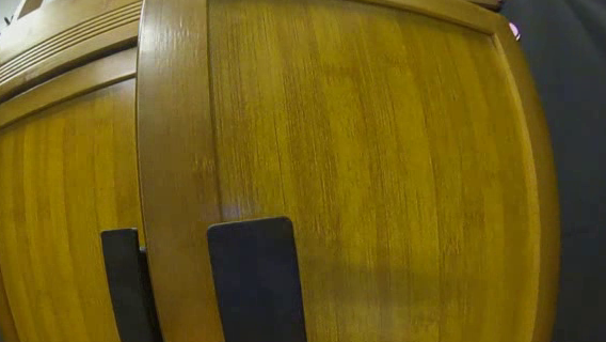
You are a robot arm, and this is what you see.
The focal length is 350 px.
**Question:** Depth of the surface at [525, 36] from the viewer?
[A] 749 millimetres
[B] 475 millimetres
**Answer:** [A] 749 millimetres

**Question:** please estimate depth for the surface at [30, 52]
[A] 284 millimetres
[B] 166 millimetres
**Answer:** [A] 284 millimetres

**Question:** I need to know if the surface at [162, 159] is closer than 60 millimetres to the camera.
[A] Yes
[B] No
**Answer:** [B] No

